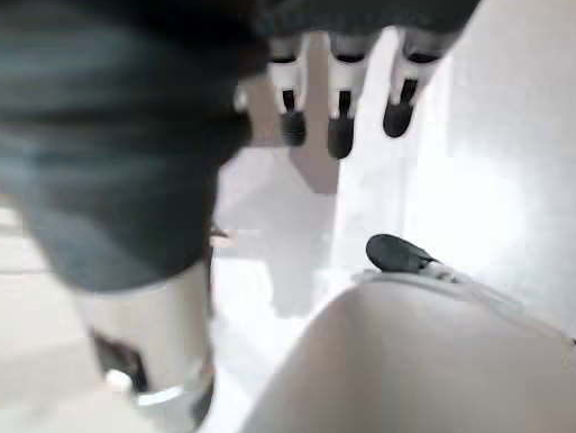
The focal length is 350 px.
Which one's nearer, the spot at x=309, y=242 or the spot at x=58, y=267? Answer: spot at x=58, y=267
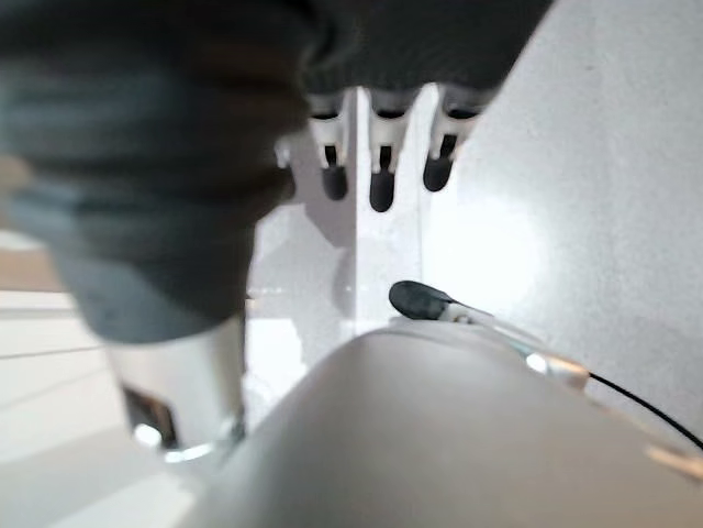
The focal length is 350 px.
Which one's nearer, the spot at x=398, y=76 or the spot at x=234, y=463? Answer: spot at x=398, y=76
